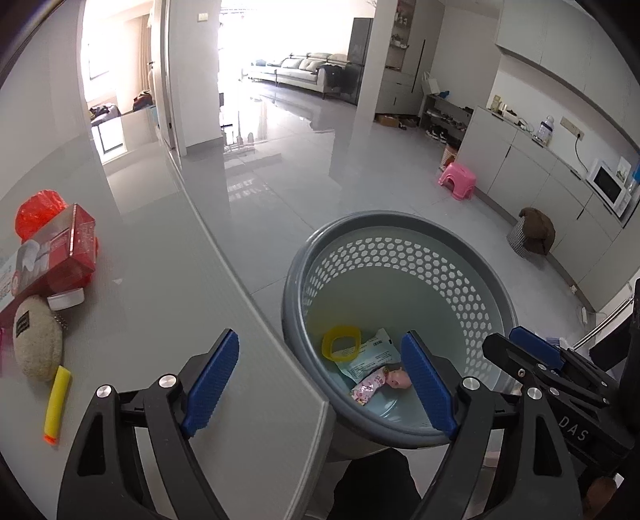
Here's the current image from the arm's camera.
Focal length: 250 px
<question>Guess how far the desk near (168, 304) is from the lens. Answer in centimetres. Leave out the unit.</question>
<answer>16.1</answer>
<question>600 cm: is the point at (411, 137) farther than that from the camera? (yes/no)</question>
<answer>No.</answer>
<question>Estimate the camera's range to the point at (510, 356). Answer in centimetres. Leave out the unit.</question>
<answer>10.7</answer>
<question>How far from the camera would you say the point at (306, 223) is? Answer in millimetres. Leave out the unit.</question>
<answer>1384</answer>
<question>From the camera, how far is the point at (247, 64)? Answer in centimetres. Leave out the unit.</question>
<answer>443.8</answer>
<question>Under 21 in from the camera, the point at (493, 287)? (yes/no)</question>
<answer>Yes.</answer>
